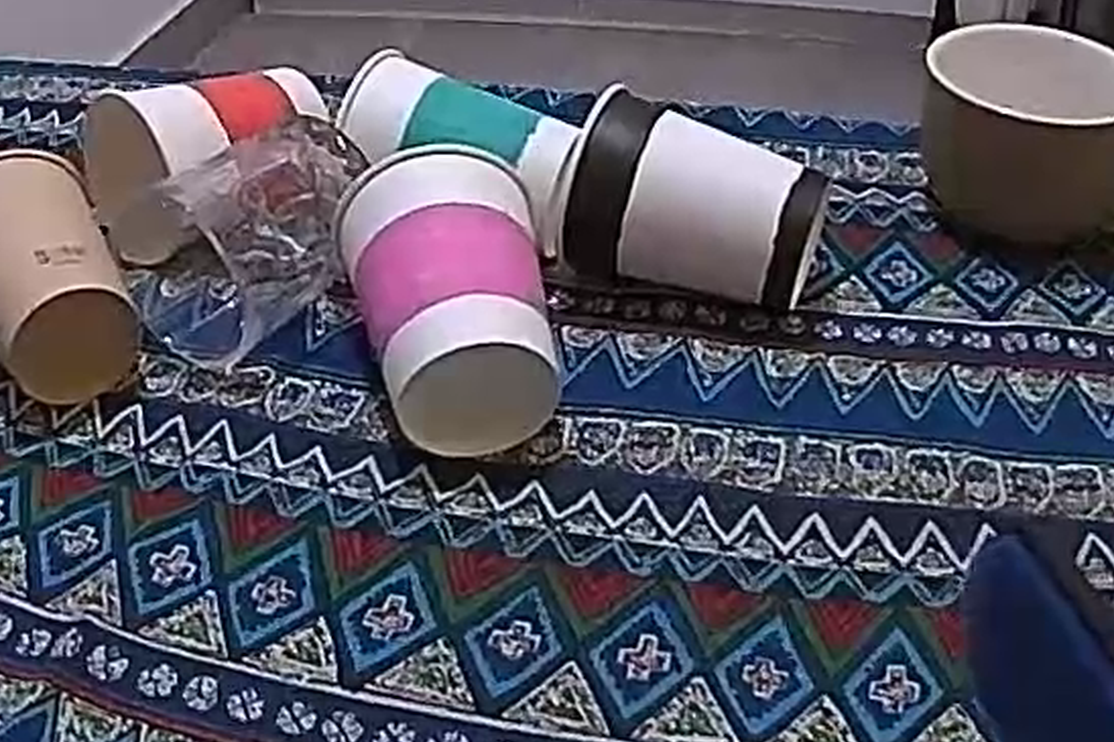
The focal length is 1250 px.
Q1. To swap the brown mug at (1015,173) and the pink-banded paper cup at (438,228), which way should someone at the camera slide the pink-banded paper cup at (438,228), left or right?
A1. right

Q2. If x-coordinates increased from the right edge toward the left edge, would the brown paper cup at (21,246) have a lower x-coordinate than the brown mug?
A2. no

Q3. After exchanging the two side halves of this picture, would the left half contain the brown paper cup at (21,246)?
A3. no

